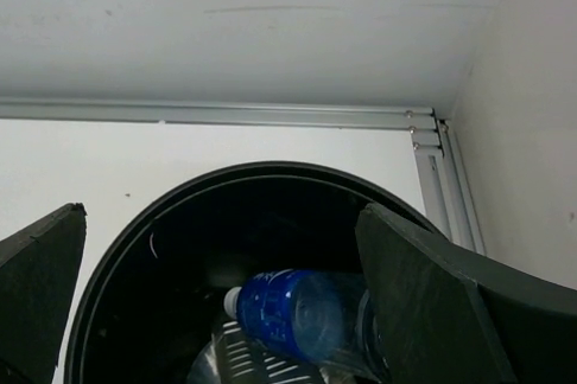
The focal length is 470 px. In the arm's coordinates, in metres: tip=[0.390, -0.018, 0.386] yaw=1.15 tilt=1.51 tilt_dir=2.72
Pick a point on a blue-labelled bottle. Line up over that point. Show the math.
Blue-labelled bottle: at (298, 311)
Spot straight below the gripper: (245, 378)
Offset right in the picture ≈ 0.041 m
Offset up in the picture ≈ 0.036 m
Picture right, in the arm's axes = (cos(yaw), sin(yaw)) = (cos(1.15), sin(1.15)) = (0.408, 0.913)
Picture up, in the arm's axes = (-sin(yaw), cos(yaw)) = (-0.913, 0.408)
Move = offset right × picture right + offset up × picture up = 0.041 × (0.408, 0.913) + 0.036 × (-0.913, 0.408) = (-0.016, 0.052) m
New position = tip + move = (0.390, -0.018) + (-0.016, 0.052) = (0.374, 0.034) m
Distance to move = √((-0.016)² + 0.052²) = 0.054 m
Lined up before the move (within 0.02 m)? 0.054 ≥ 0.02, so no
